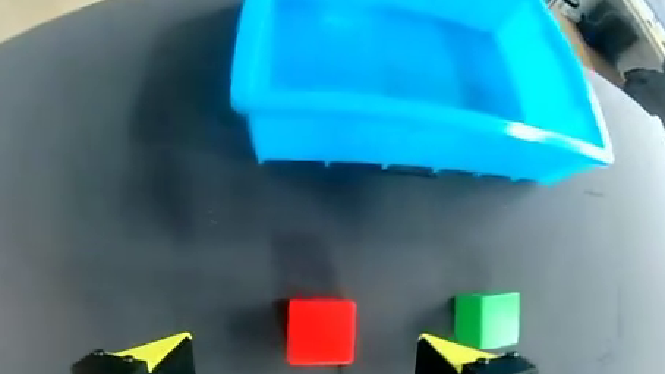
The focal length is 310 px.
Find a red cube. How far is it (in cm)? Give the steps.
Location: (321, 323)
Opposite edges: (287, 331), (355, 331)
Apparent span = 355 - 287 = 68 px
Actual span ~ 3.0 cm
Distance = focal length * actual span / apparent span = 310 * 3.0 / 68 = 13.7 cm
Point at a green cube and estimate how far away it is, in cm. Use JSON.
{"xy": [487, 316], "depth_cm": 13.7}
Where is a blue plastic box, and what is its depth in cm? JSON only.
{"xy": [388, 50], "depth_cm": 19.2}
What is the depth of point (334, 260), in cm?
16.6
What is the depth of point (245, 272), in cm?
16.2
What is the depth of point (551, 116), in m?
0.17
